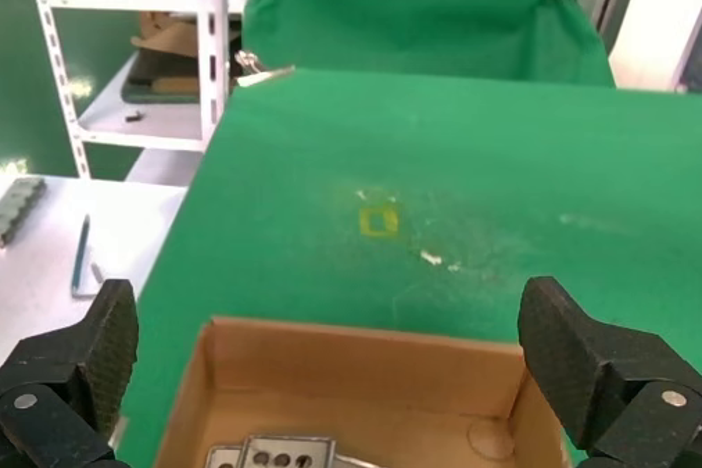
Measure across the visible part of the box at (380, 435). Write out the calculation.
Actual size ~ 18.8 cm
Opposite edges: (171, 417), (566, 452)
Size in the image = sqrt((566 - 171)**2 + (452 - 417)**2) = 397 px
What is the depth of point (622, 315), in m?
0.43
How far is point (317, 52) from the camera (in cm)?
124.7
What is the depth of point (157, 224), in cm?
66.4
